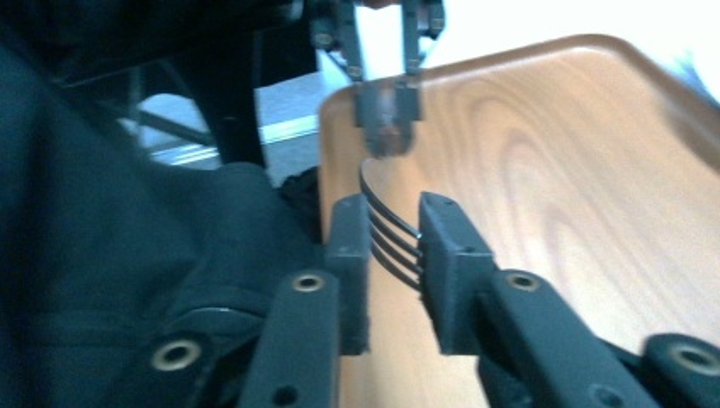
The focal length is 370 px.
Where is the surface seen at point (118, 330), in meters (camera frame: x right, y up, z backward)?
(-0.137, -0.072, -0.208)

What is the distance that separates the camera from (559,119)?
0.906 feet

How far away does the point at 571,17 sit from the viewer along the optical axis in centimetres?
35.8

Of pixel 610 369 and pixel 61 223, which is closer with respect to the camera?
pixel 610 369

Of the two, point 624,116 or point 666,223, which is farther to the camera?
point 624,116

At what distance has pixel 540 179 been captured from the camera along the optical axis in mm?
246

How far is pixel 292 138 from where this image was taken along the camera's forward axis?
1.716 meters

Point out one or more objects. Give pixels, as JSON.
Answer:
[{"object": "tines", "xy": [394, 243]}]

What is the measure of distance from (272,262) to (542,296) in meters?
0.196

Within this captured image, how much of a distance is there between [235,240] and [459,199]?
15.0 centimetres

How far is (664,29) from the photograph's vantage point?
320 mm

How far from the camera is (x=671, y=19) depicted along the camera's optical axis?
32.6cm

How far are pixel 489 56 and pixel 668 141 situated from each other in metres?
0.152

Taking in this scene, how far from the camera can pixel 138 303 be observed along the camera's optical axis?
0.737 ft

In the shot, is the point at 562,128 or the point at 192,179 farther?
the point at 192,179

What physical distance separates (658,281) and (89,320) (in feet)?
1.006

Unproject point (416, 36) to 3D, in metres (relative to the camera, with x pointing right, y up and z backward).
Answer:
(0.029, 0.084, -0.185)

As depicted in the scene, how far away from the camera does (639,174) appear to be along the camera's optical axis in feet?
0.766
